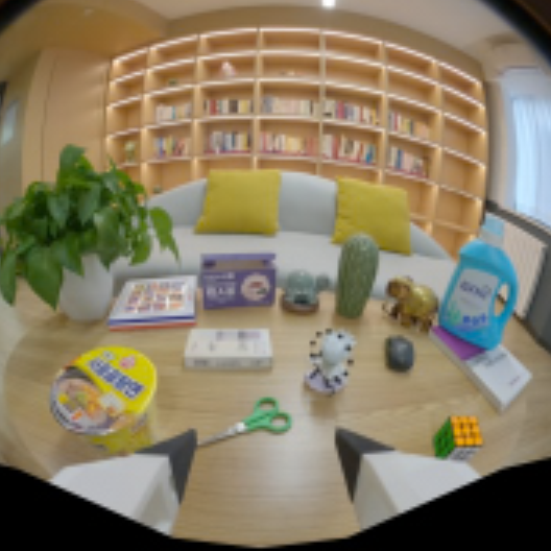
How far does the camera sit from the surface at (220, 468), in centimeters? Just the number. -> 26.1
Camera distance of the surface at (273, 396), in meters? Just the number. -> 0.379
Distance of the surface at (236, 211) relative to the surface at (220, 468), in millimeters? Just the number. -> 1210
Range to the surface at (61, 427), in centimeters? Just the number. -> 25.8
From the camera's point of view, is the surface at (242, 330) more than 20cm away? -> yes
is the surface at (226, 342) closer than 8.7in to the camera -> no
